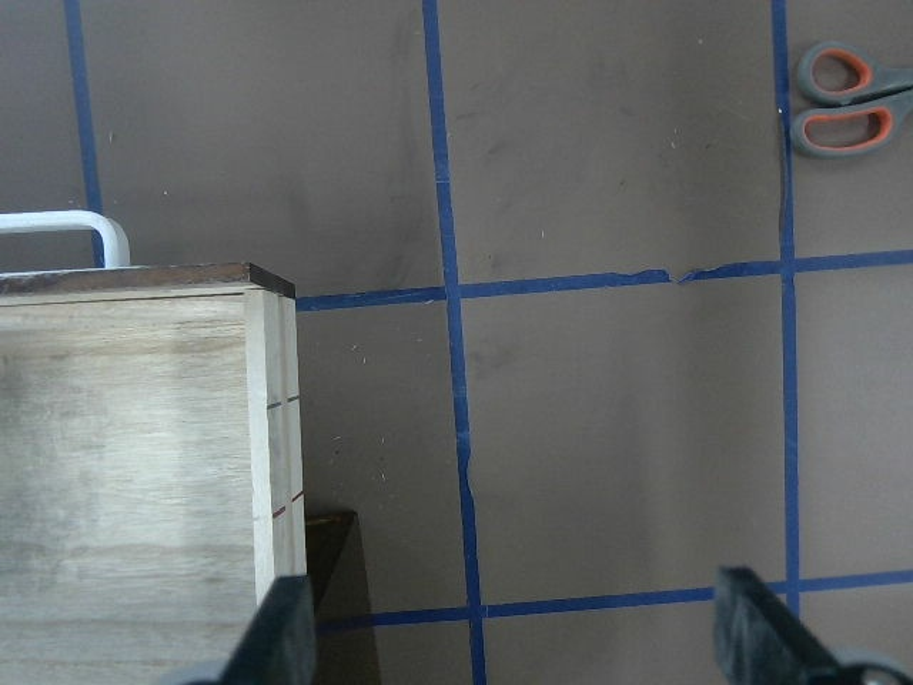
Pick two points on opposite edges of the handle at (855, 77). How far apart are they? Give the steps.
Real span ~ 3.7 cm
Edge pixels: (855, 47), (855, 103)
Span in the image = 103 - 47 = 56 px
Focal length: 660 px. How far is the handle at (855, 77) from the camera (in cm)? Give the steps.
Depth = focal length * real span / span in the image = 660 * 3.7 / 56 = 43.6 cm
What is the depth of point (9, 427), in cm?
36.3
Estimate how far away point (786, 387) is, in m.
0.482
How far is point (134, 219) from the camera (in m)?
0.465
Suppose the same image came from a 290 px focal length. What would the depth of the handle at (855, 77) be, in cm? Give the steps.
Depth = focal length * real span / span in the image = 290 * 3.7 / 56 = 19.2 cm
